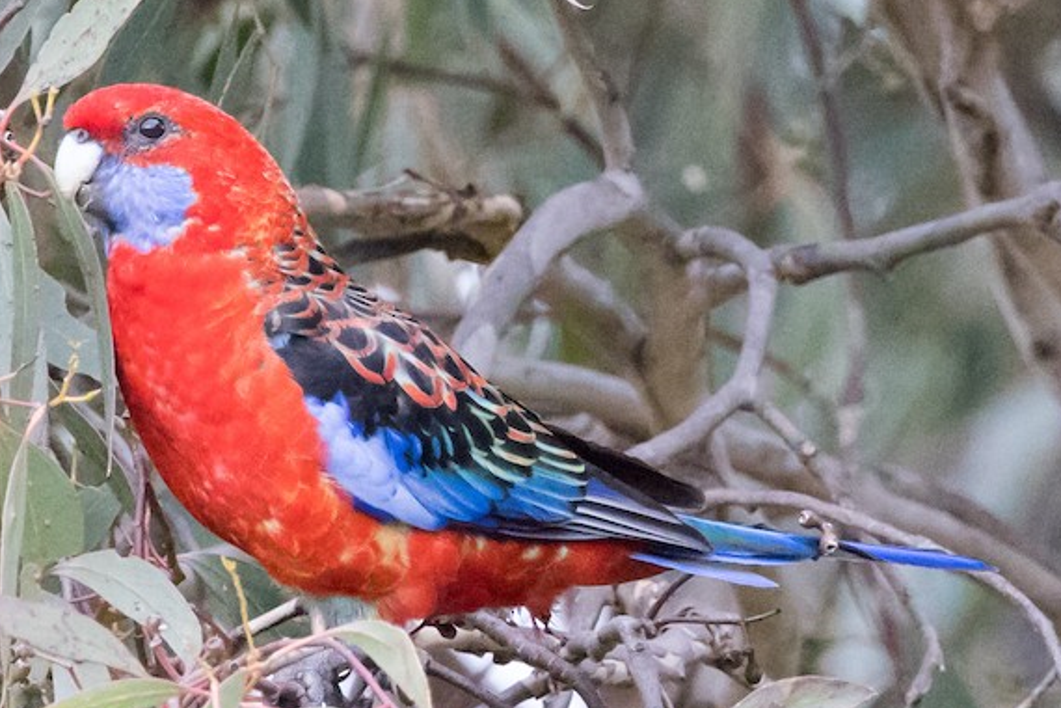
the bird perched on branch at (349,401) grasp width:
9.8 cm
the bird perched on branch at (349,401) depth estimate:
126.1 cm
